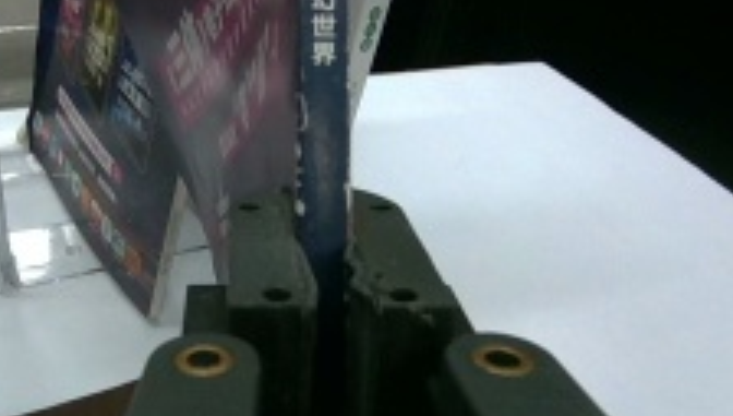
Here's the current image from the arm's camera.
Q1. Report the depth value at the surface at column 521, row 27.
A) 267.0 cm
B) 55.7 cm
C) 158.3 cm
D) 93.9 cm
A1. C) 158.3 cm

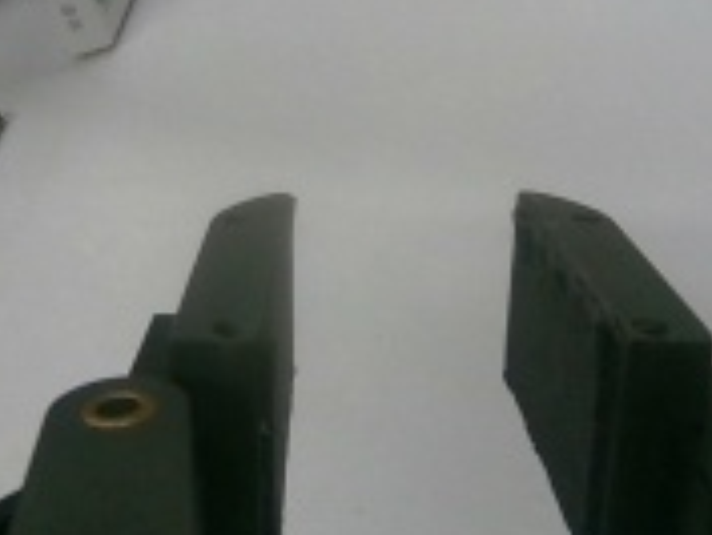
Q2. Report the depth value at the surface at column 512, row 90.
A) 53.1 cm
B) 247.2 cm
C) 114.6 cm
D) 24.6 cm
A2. D) 24.6 cm

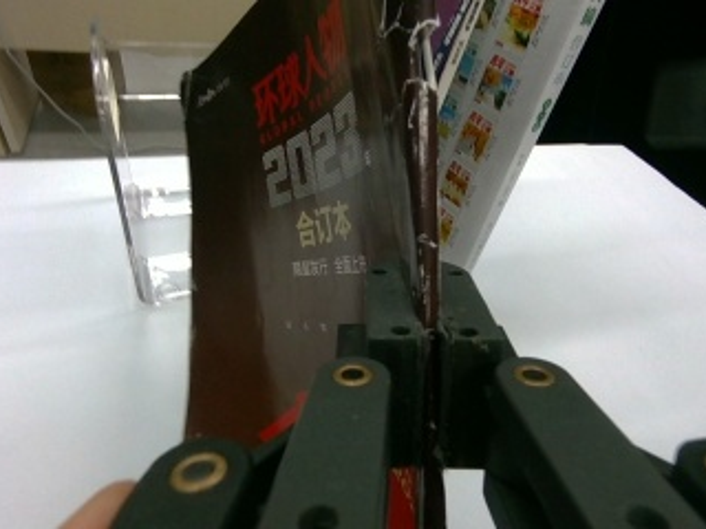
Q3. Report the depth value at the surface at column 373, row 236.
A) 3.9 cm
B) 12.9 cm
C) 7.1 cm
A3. B) 12.9 cm

